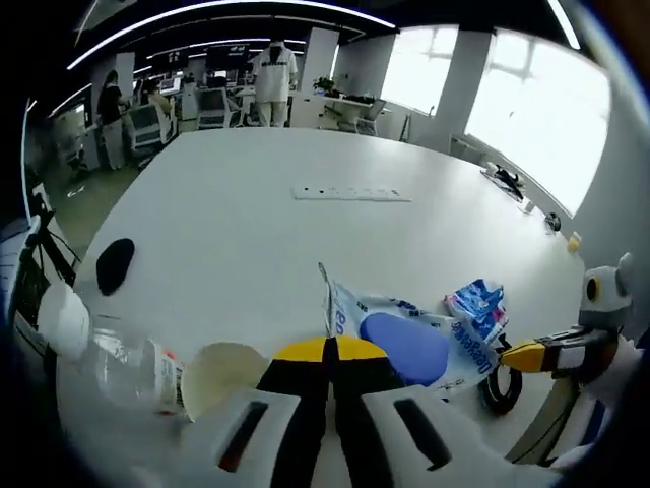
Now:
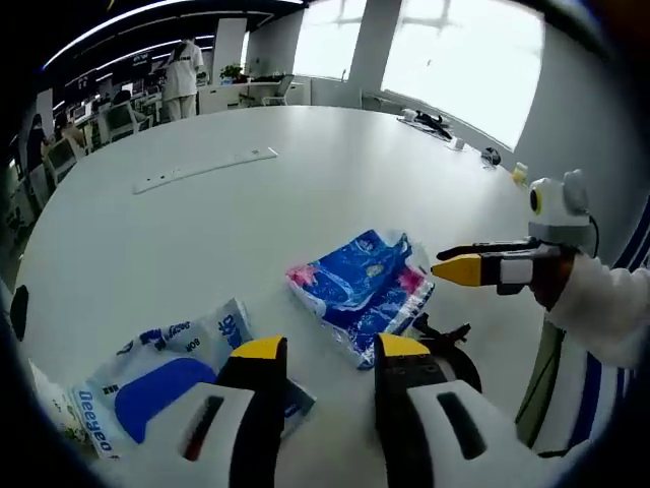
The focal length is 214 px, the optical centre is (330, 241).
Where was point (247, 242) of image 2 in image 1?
[414, 271]
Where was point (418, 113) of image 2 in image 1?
[498, 168]
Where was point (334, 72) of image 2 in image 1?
[422, 105]
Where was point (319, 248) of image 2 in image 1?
[453, 284]
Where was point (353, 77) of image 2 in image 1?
[440, 115]
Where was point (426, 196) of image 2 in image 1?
[506, 258]
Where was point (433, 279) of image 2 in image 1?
[508, 317]
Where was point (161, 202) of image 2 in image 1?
[332, 217]
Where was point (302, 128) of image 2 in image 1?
[418, 174]
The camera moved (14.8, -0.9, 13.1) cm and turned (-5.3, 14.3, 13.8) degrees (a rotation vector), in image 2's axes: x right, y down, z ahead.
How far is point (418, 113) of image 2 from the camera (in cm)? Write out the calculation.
Same point in image 1: (498, 168)
Lens distortion: too large to triangulate
Depth ≈ 130.4 cm
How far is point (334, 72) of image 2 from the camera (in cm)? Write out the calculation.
Same point in image 1: (422, 105)
Lens distortion: too large to triangulate
Depth ≈ 266.9 cm
